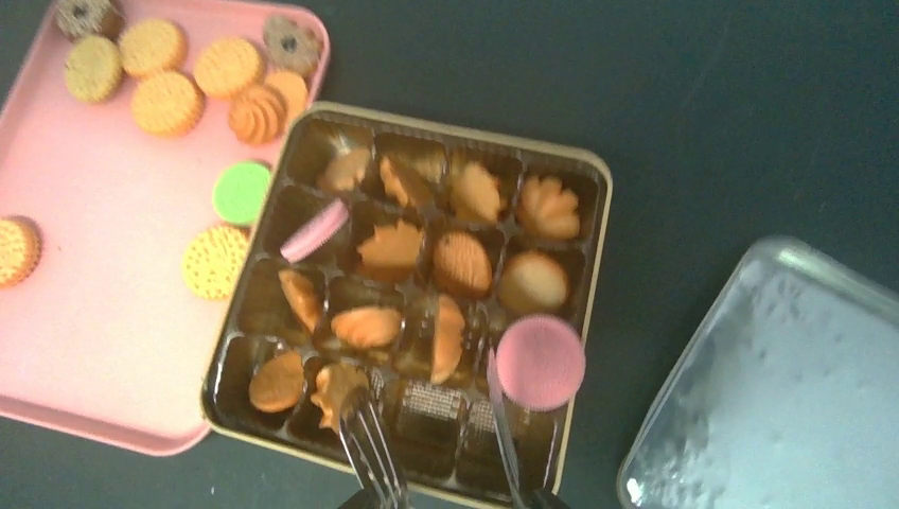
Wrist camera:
Toward the orange cookie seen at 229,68, the pink tray seen at 110,333 must move in the image in this vertical direction: up.
For horizontal centring in the image, the orange cookie has to move to the right.
